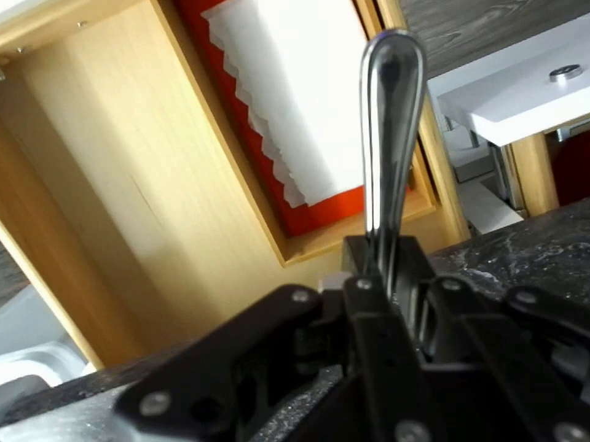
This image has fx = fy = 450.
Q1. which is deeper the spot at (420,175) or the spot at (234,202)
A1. spot at (234,202)

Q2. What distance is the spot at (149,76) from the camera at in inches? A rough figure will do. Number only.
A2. 16

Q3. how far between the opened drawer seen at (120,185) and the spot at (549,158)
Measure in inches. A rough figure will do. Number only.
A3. 16

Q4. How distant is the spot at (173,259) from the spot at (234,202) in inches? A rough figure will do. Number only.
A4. 4

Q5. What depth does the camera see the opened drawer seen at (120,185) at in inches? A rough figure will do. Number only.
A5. 18

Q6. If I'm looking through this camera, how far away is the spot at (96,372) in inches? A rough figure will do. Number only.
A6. 16

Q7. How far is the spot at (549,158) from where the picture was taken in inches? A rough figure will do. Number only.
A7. 15

